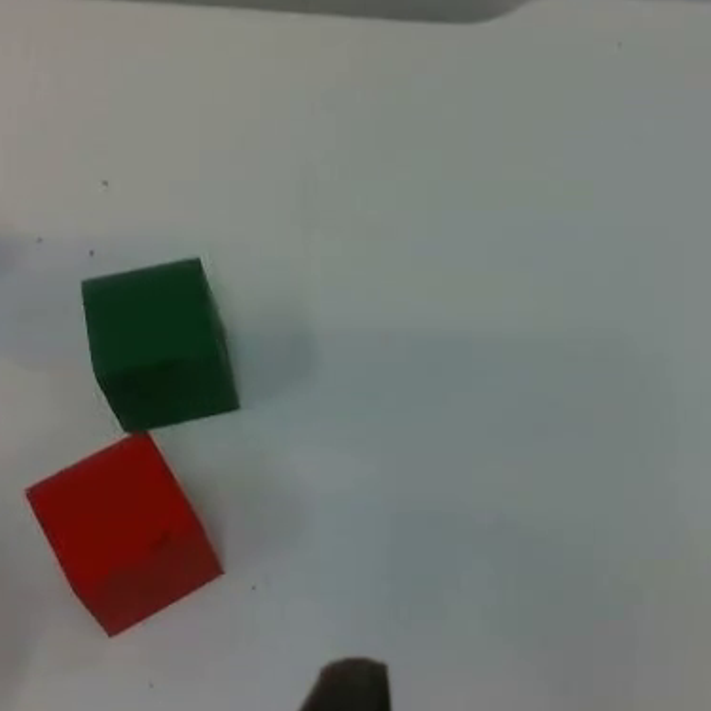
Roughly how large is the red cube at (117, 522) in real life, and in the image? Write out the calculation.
Physical size ≈ 6.4 cm
Edges: (84, 462), (164, 606)
Size in the image = √((164 - 84)² + (606 - 462)²) = 165 px
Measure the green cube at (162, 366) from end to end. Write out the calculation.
Physical size ≈ 6.5 cm
Edges: (141, 270), (174, 422)
Size in the image = √((174 - 141)² + (422 - 270)²) = 156 px
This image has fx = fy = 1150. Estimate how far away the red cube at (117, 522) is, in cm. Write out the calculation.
Distance = focal length × physical size / size in the image = 1150 × 6.4 / 165 = 44.6 cm
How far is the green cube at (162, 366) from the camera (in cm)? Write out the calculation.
Distance = focal length × physical size / size in the image = 1150 × 6.5 / 156 = 47.9 cm
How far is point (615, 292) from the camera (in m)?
0.535
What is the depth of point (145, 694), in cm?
44.1
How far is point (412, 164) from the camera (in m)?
0.577
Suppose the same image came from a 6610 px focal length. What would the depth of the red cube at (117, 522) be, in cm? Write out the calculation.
Distance = focal length × physical size / size in the image = 6610 × 6.4 / 165 = 256.4 cm
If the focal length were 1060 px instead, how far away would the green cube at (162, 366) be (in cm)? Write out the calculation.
Distance = focal length × physical size / size in the image = 1060 × 6.5 / 156 = 44.2 cm
